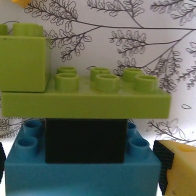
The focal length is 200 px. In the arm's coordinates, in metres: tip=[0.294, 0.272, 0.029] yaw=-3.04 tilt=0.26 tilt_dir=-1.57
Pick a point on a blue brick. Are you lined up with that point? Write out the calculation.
Blue brick: pixel (80, 176)
Going straight down, the gripper lands at: (79, 150)
Error right in the image ~ 0.000 m
Error up in the image ~ 0.001 m
Image right, in the arm's axes = (cos(yaw), sin(yaw)) = (cos(-3.04), sin(-3.04)) = (-0.995, -0.101)
Image up, in the arm's axes = (-sin(yaw), cos(yaw)) = (0.101, -0.995)
Move = error right * image right + error up * image up = 0.000 * (-0.995, -0.101) + 0.001 * (0.101, -0.995) = (0.000, -0.001) m
New position = tip + move = (0.294, 0.272) + (0.000, -0.001) = (0.294, 0.271) m
Distance to move = sqrt(0.000**2 + (-0.001)**2) = 0.001 m
Lined up (within 0.02 m)? 0.001 < 0.02, so yes
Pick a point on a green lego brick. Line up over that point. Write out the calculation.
Green lego brick: pixel (85, 103)
Going straight down, the gripper lands at: (79, 150)
Error right in the image ~ 0.002 m
Error up in the image ~ 0.030 m
Image right, in the arm's axes = (cos(yaw), sin(yaw)) = (cos(-3.04), sin(-3.04)) = (-0.995, -0.101)
Image up, in the arm's axes = (-sin(yaw), cos(yaw)) = (0.101, -0.995)
Move = error right * image right + error up * image up = 0.002 * (-0.995, -0.101) + 0.030 * (0.101, -0.995) = (0.001, -0.030) m
New position = tip + move = (0.294, 0.272) + (0.001, -0.030) = (0.295, 0.242) m
Distance to move = sqrt(0.001**2 + (-0.030)**2) = 0.030 m
Lined up before the move (within 0.02 m)? 0.030 >= 0.02, so no
